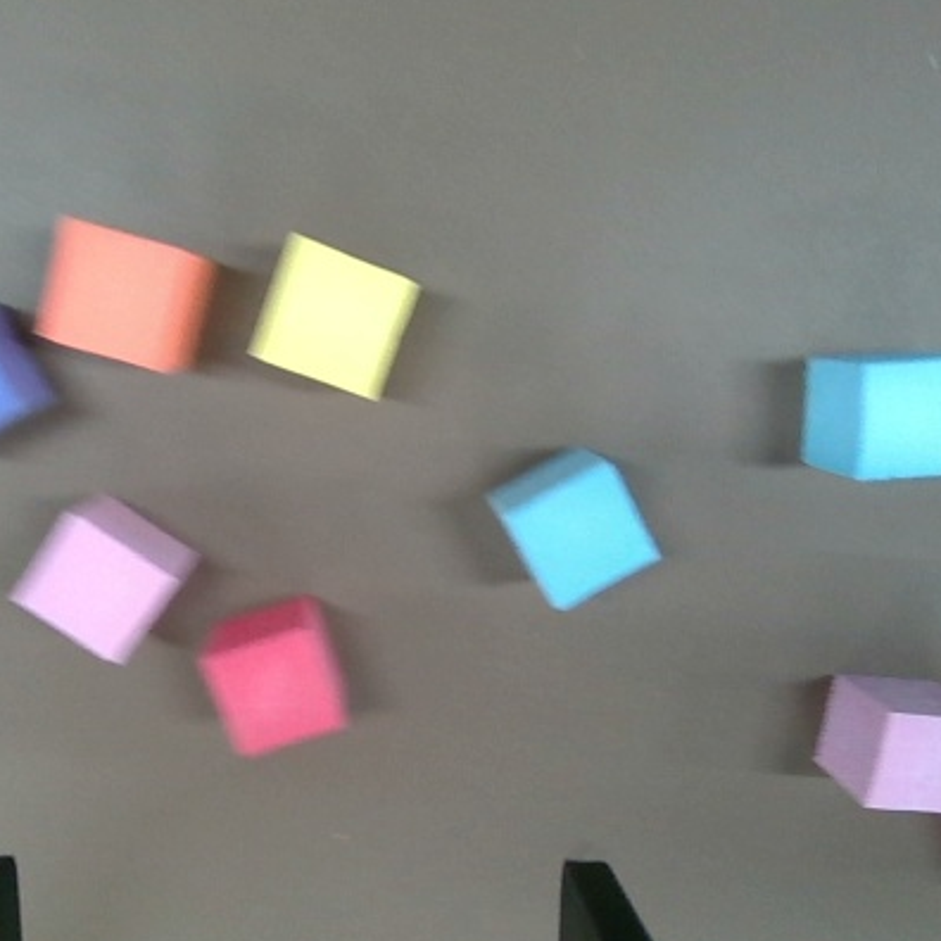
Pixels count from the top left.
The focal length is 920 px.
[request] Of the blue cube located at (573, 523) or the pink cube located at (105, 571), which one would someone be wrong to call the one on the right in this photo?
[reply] the pink cube
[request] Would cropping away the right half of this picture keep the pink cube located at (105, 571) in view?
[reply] yes
